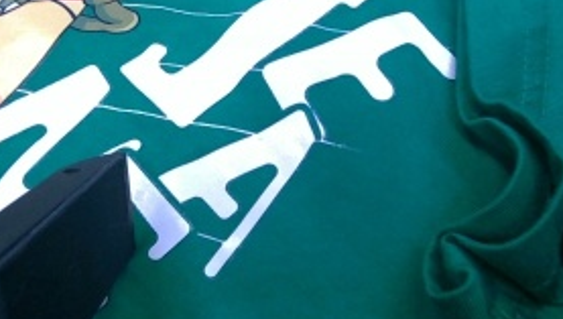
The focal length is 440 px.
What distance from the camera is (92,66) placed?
0.117 m

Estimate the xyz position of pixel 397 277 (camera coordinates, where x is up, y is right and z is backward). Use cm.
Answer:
(-2.1, 2.1, -8.0)

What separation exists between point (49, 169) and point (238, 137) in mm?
39

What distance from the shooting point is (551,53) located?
0.306 ft

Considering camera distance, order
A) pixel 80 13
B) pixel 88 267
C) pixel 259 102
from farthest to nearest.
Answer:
pixel 80 13, pixel 259 102, pixel 88 267

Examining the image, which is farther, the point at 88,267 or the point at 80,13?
the point at 80,13

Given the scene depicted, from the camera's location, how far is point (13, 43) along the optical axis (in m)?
0.121

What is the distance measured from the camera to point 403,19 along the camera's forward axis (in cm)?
10.4

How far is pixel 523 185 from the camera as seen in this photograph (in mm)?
81

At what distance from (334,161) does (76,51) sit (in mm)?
78

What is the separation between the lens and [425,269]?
7.7cm

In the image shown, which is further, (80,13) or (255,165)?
(80,13)

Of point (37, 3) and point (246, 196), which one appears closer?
point (246, 196)

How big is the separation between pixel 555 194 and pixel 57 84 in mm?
117

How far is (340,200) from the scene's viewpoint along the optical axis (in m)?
0.086

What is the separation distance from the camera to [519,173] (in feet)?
0.269

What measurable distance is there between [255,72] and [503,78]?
0.176ft

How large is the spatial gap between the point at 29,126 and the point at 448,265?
0.101 meters

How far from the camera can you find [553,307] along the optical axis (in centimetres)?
7.7

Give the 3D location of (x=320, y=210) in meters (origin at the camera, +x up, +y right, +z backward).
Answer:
(-0.010, 0.008, -0.085)

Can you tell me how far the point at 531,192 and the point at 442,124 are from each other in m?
0.021

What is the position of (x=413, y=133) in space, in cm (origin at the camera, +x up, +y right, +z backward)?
(0.6, 2.8, -9.1)

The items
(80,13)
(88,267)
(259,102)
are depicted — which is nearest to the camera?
(88,267)
